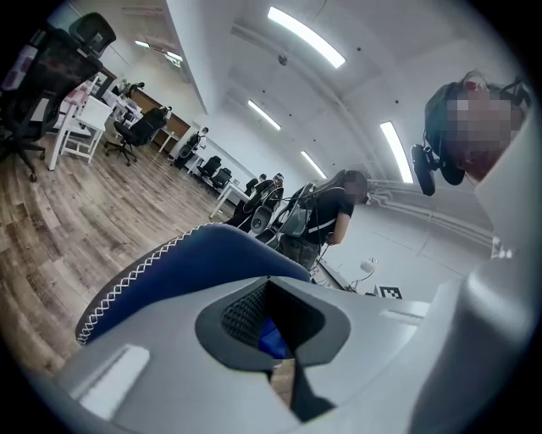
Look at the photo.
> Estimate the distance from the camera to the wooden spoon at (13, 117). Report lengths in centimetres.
Not visible
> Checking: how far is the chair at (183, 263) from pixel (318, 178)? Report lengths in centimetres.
596 cm
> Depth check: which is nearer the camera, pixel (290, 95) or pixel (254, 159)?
Pixel (290, 95)
